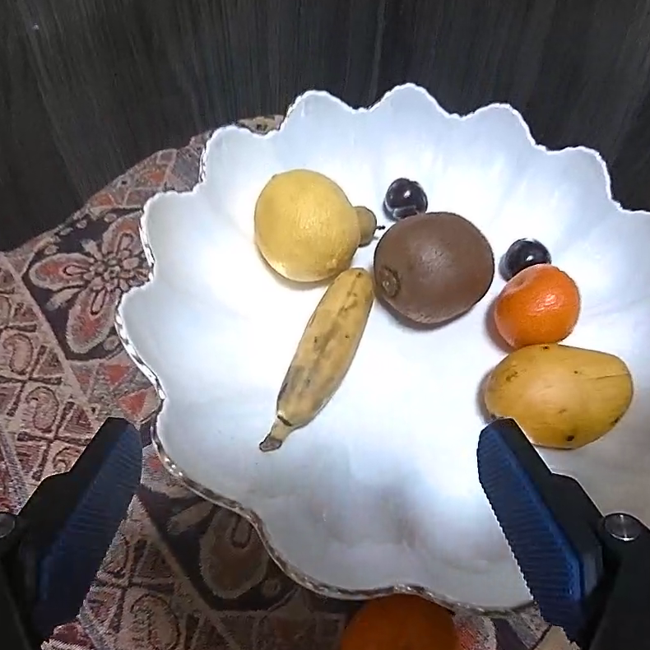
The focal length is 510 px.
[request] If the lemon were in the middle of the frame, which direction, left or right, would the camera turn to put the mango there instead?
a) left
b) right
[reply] b
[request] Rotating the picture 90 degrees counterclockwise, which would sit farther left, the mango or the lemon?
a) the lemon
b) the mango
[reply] a
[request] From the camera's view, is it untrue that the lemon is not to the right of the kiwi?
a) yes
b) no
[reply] b
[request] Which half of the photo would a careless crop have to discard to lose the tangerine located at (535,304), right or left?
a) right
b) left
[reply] a
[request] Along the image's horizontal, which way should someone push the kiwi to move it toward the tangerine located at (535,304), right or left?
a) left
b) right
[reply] b
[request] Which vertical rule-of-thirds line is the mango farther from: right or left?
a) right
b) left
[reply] b
